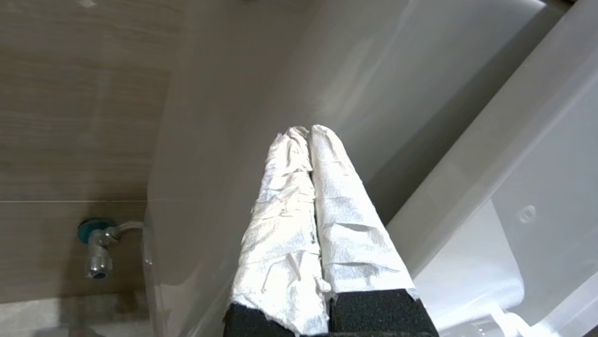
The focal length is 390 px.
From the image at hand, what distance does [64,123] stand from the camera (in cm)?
38.5

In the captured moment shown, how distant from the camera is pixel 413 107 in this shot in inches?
5.43

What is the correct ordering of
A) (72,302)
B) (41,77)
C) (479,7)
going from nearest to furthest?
1. (479,7)
2. (41,77)
3. (72,302)

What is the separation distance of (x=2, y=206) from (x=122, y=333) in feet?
0.983

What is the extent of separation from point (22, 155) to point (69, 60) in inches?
5.39

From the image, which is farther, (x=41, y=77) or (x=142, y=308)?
(x=142, y=308)

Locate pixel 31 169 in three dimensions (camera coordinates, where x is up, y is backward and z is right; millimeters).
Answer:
(-1, -414, -303)

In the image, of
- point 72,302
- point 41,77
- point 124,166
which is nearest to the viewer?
point 41,77

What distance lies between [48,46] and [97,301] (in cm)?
47.6

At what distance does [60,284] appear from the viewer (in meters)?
0.589

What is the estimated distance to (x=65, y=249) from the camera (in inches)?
20.87

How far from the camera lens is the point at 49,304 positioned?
60.8 centimetres

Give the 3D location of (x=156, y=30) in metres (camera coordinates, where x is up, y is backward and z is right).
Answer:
(0.126, -0.344, -0.132)

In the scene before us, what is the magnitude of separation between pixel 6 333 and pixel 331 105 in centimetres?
68.7

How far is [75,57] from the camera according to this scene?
0.338 meters

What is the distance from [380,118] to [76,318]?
2.195 ft

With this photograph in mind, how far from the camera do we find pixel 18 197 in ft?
1.439

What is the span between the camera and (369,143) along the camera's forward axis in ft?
0.474

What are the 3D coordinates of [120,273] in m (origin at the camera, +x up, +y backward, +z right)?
(-0.170, -0.611, -0.291)

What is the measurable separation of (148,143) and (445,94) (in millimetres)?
376

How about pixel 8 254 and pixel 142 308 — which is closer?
pixel 8 254

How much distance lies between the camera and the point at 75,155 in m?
0.418

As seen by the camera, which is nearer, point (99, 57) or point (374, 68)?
point (374, 68)
